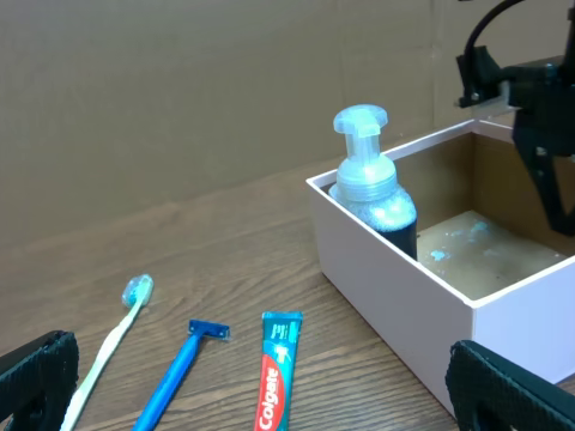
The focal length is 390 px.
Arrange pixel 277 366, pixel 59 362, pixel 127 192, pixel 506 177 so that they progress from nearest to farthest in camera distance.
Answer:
pixel 59 362
pixel 277 366
pixel 506 177
pixel 127 192

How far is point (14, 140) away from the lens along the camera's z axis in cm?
50.7

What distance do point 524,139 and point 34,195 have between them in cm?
60.0

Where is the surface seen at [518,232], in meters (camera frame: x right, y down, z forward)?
(0.221, 0.017, 0.387)

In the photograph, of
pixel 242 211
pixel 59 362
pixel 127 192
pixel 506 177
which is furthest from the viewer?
pixel 127 192

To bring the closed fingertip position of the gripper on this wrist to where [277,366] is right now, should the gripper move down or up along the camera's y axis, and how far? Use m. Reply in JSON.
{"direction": "down", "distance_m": 0.076}

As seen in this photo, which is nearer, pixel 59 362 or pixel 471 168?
pixel 59 362

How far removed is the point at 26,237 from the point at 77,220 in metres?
0.083

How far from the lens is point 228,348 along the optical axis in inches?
12.88

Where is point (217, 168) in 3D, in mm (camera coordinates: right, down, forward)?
(-109, -73, 596)

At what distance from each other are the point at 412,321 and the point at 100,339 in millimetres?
291

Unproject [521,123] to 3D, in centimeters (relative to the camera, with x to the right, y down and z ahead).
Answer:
(15.1, -5.9, 26.0)

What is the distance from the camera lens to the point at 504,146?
1.199ft

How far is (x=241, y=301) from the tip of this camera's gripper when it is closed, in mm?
289

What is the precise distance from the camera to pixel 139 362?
33.2 cm

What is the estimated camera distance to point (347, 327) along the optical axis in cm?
32.6

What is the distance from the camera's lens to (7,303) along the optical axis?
44.9 cm

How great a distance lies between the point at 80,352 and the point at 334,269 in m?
0.251

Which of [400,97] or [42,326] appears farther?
[400,97]

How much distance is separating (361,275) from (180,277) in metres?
0.222

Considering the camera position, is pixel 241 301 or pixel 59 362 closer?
pixel 59 362

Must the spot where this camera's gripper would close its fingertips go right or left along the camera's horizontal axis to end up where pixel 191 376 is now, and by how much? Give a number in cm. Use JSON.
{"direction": "left", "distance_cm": 7.1}

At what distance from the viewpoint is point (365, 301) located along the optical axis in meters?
0.309

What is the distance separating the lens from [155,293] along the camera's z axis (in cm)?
41.2

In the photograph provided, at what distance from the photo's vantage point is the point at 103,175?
1.829ft

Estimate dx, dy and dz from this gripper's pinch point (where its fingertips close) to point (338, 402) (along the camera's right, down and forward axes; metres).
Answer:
(0.042, 0.095, 0.174)

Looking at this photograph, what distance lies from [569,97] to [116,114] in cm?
49.9
